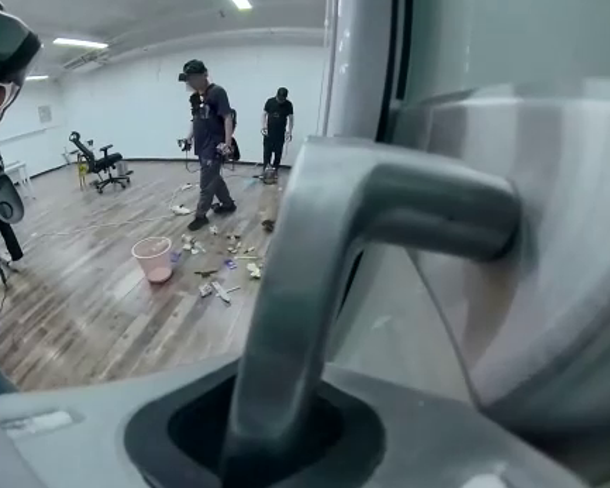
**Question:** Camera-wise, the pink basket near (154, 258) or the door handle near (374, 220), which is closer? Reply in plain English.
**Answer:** Measured from the camera, the closer of the pink basket near (154, 258) and the door handle near (374, 220) is the door handle.

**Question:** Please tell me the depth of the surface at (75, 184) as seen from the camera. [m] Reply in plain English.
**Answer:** From the viewpoint of this photo, the surface at (75, 184) is 2.77 meters away.

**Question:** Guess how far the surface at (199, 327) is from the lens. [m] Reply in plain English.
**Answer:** The camera's distance to the surface at (199, 327) comes out to 1.02 meters.

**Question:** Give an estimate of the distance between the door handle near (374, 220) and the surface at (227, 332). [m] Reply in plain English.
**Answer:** The distance separating the door handle near (374, 220) and the surface at (227, 332) is roughly 1.17 meters.

